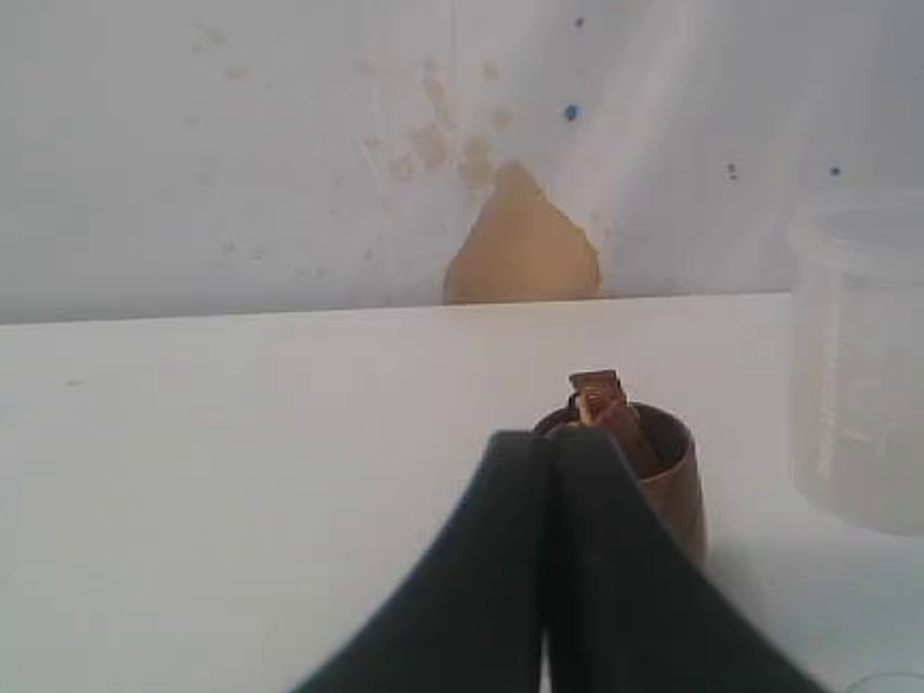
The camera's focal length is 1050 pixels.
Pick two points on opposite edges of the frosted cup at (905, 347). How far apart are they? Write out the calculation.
Actual size ≈ 16.0 cm
Edge pixels: (905, 191), (905, 531)
Apparent size = 531 − 191 = 340 px
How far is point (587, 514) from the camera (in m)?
0.09
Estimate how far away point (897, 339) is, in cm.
45.6
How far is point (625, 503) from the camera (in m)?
0.10
